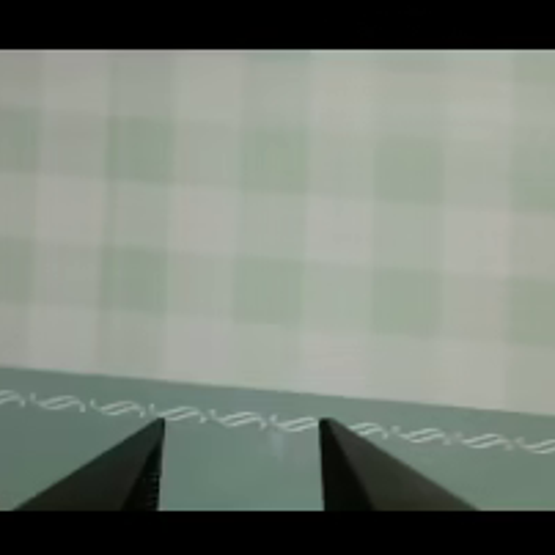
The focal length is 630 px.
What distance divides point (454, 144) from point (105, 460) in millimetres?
313

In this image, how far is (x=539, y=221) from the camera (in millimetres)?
396

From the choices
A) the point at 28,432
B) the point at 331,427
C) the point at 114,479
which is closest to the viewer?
the point at 114,479

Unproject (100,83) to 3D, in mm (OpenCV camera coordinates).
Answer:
(-108, -118, 386)

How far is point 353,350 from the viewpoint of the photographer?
0.38m

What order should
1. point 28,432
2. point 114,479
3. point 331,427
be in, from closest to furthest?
point 114,479, point 331,427, point 28,432

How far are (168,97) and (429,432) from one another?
0.26 meters

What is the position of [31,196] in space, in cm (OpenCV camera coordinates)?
(-14.9, -4.9, 37.8)

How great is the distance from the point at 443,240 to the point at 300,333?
104 mm

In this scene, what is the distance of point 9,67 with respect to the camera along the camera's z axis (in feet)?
1.25

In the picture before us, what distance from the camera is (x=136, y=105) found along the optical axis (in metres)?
0.39

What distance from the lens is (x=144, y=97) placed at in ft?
1.27

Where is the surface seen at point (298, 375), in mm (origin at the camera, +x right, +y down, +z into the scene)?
(12, 59, 379)

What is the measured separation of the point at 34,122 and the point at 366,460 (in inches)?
12.35

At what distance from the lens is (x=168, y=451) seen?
1.218 feet

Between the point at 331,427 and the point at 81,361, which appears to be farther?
the point at 81,361

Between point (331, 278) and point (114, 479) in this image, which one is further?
point (331, 278)

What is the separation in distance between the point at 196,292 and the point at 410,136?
16.2 cm

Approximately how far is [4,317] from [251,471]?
177 millimetres

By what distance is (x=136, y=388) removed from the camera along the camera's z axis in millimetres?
374

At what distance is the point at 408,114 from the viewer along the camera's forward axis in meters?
0.40

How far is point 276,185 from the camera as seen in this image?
0.39 metres
